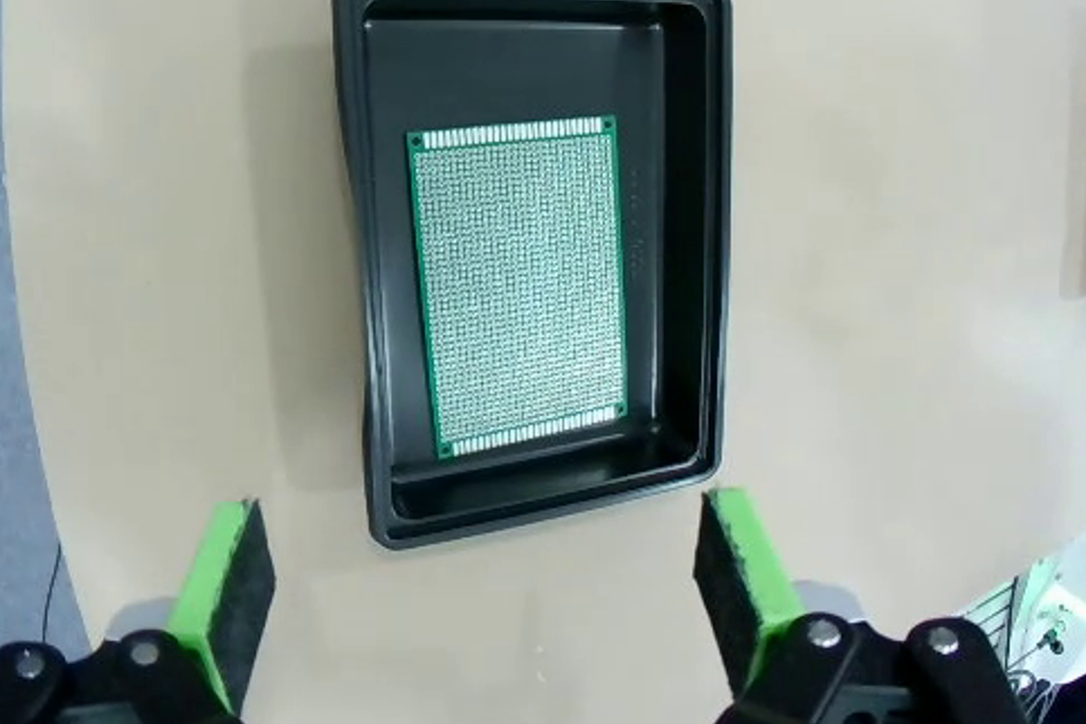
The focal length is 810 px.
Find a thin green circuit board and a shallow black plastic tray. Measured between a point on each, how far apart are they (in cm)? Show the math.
Thin green circuit board: pixel (516, 203), depth ≈ 28.8 cm
Shallow black plastic tray: pixel (441, 46), depth ≈ 27.0 cm
Offset in the image plane ≈ 5.9 cm
Depth offset = 28.8 − 27.0 = 1.8 cm
Total distance = √(offset in the image plane² + depth offset²) = √(5.9² + 1.8²) = 6.2 cm
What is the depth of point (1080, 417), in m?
0.475
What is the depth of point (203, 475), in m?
0.267
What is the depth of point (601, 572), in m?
0.333
